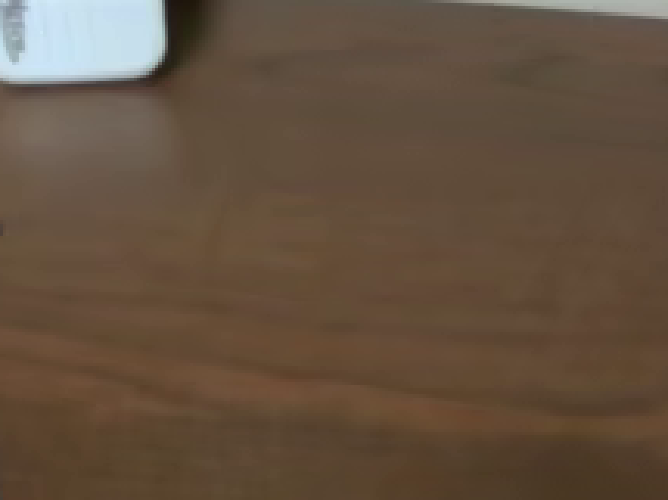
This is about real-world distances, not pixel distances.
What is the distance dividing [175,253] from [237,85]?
13.7 cm

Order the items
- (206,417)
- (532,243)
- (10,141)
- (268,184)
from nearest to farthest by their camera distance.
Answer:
1. (206,417)
2. (532,243)
3. (268,184)
4. (10,141)

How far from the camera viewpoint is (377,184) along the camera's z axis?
43.7 centimetres

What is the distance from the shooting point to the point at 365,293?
380 millimetres

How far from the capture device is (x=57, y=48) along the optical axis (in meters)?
0.493

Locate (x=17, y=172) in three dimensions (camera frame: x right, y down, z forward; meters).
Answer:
(-0.132, -0.035, 0.451)

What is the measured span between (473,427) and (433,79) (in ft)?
0.779

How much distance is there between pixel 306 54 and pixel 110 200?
155 millimetres

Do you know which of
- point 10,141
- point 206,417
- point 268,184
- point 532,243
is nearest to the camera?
point 206,417

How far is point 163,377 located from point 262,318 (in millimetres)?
41

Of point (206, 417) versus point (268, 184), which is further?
point (268, 184)

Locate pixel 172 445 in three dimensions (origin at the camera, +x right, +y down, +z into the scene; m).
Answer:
(-0.047, 0.059, 0.327)

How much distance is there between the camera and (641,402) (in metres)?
0.331

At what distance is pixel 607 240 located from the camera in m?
0.402

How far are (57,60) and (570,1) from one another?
28.6 cm

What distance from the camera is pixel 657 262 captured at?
39.0 centimetres

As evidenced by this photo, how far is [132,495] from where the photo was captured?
0.313 meters

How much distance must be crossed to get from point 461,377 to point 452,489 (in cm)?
4.7

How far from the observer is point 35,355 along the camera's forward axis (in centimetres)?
36.1

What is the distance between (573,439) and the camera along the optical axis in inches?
12.62

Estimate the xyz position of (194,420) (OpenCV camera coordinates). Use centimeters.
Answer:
(-4.2, 5.3, 33.5)

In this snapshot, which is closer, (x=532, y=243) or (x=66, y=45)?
(x=532, y=243)
